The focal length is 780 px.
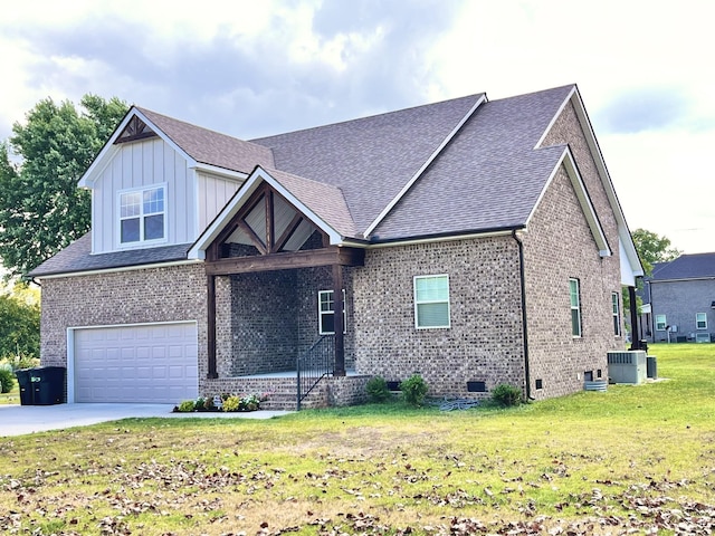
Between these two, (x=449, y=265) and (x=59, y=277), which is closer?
(x=449, y=265)

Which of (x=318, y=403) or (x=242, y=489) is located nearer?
(x=242, y=489)

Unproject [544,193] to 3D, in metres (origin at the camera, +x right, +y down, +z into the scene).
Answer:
(4.50, -1.79, 18.67)

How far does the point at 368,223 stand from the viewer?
1875cm

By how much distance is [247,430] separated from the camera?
45.1 feet

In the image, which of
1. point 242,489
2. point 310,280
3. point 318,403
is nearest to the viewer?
point 242,489

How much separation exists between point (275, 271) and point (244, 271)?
250 cm

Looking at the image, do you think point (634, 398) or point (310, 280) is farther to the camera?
point (310, 280)

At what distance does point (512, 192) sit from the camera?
1780 cm

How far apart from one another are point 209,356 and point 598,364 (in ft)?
34.7

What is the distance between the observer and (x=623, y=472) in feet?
28.9

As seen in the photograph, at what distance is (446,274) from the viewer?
17594mm

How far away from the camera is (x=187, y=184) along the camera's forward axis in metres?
21.0

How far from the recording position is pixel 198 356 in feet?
66.6

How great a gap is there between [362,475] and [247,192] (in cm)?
1019

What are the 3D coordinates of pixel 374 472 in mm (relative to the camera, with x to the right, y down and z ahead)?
(210, 2482, 9398)

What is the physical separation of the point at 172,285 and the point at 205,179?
3.01 m

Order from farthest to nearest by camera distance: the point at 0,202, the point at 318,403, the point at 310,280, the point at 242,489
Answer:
the point at 0,202 → the point at 310,280 → the point at 318,403 → the point at 242,489

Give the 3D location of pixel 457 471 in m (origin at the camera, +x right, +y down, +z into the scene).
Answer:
(1.19, 2.42, 9.20)

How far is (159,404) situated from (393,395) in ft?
22.2

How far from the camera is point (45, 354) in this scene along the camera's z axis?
23.2 metres

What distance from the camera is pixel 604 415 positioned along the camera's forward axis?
14.3m

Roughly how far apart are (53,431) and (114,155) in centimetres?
1007
